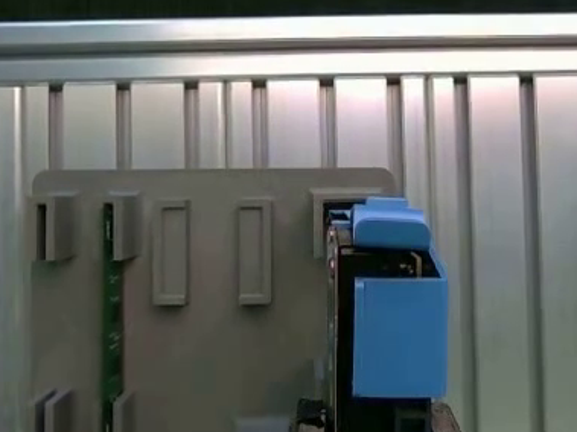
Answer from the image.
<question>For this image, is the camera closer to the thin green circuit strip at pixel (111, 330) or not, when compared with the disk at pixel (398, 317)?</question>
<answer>no</answer>
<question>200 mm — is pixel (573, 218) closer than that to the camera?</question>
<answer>no</answer>
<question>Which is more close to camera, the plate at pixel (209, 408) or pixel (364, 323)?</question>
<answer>Should be pixel (364, 323).</answer>
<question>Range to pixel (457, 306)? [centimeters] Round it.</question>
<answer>I'd estimate 35 cm.</answer>
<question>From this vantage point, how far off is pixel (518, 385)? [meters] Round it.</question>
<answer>0.35 m.</answer>
